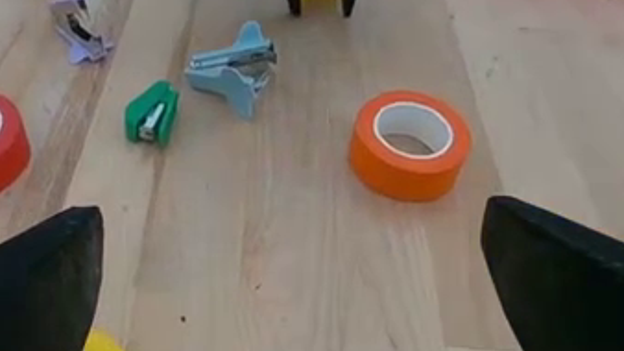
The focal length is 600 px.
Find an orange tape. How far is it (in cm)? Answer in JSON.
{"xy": [410, 178], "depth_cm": 30.6}
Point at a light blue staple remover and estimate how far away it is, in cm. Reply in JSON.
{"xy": [229, 71], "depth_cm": 34.9}
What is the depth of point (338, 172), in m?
0.331
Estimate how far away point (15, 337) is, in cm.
7.2
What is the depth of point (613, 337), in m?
0.074
